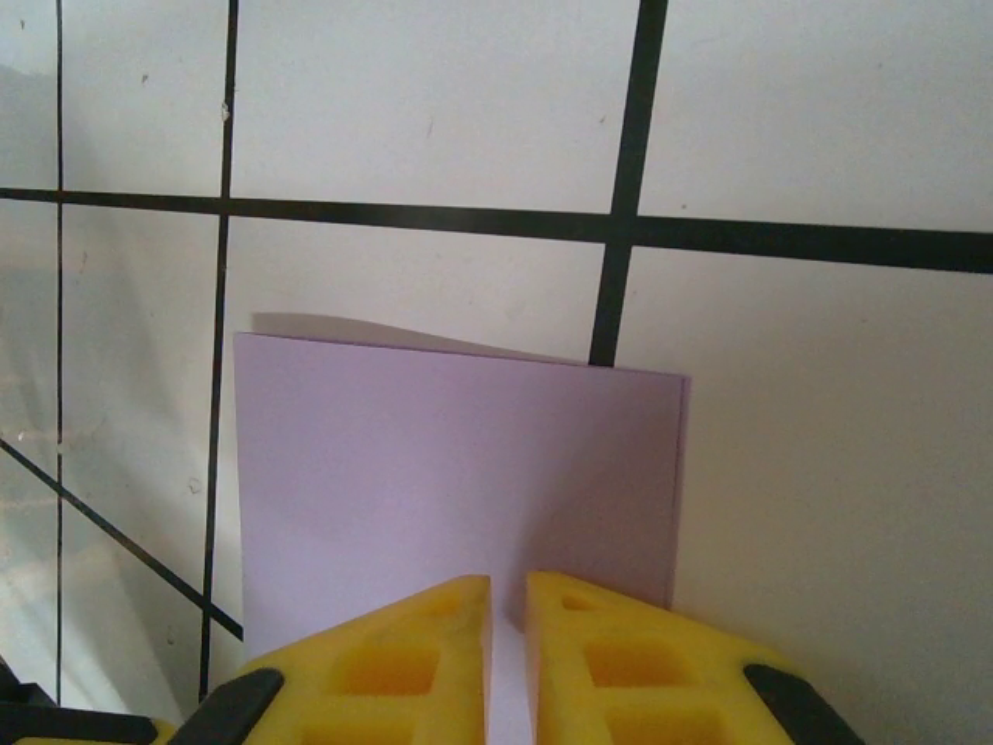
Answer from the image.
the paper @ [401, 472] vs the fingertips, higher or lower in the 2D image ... higher
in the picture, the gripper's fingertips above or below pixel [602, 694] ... above
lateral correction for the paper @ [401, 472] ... left
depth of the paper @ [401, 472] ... 10.8 centimetres
